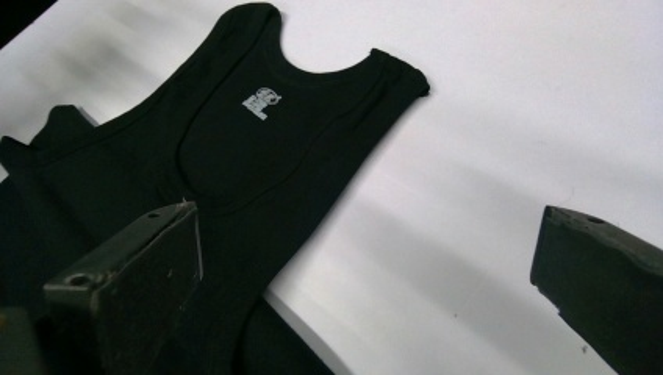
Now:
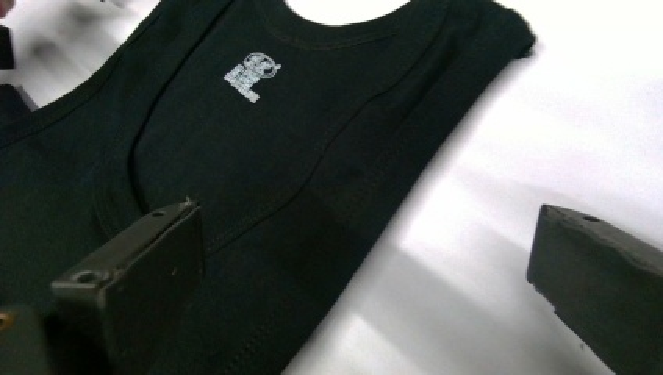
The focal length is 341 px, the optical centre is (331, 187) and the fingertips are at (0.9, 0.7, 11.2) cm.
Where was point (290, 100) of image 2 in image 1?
[286, 119]
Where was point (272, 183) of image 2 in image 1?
[276, 168]
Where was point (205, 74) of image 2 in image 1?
[229, 100]
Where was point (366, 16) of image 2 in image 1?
[336, 68]
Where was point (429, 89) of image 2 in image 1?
[371, 113]
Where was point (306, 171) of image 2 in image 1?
[297, 160]
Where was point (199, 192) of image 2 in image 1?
[226, 176]
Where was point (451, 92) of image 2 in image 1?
[383, 115]
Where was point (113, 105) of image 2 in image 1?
[161, 121]
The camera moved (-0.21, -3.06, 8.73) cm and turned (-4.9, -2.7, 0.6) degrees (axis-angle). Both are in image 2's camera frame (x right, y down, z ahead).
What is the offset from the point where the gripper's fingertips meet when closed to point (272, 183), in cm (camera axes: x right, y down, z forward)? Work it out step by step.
In image 1: (276, 168)
Lens distortion: small
With the camera's turn undone = (276, 168) rotated by (4.9, 2.7, -0.6) degrees = (292, 139)
Disparity in y = 139 - 183 = -44 px
Pixels from centre = 139 - 187 = -48 px
Depth = (focal length · move down - pixels from centre · move ahead) / disparity = (341 · (-3.06) - (-48) · 8.73) / (-44) = (-1043.46 - (-419.04)) / (-44) = -624.42 / (-44) = 14.2 cm
Right of the camera = (x - centre x) · depth / focal length = (272 - 331) · 14.2 / 341 = -2.5 cm
Down from the camera = (y - centre y) · depth / focal length = (183 - 187) · 14.2 / 341 = -0.2 cm
From the fingertips = (right, down, depth) - fingertips = (-2.5, -0.2, 14.2) - (0.9, 0.7, 11.2) = (-3.4, -0.9, 3.0) cm
Would the fingertips close on that exact spot? no
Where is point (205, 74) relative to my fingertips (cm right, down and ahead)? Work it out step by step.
In image 1: (229, 100)
Lens distortion: small
With the camera's turn undone = (229, 100) rotated by (4.9, 2.7, -0.6) degrees = (243, 71)
Disparity in x = 243 - 205 = 38 px
Pixels from centre = 243 - 331 = -88 px
Depth = (focal length · move right - pixels from centre · move ahead) / disparity = (341 · (-0.21) - (-88) · 8.73) / 38 = (-71.61 - (-768.24)) / 38 = 696.63 / 38 = 18.3 cm
Right of the camera = (x - centre x) · depth / focal length = (205 - 331) · 18.3 / 341 = -6.8 cm
Down from the camera = (y - centre y) · depth / focal length = (74 - 187) · 18.3 / 341 = -6.1 cm
From the fingertips = (right, down, depth) - fingertips = (-6.8, -6.1, 18.3) - (0.9, 0.7, 11.2) = (-7.7, -6.8, 7.1) cm
Would the fingertips close on that exact spot? no
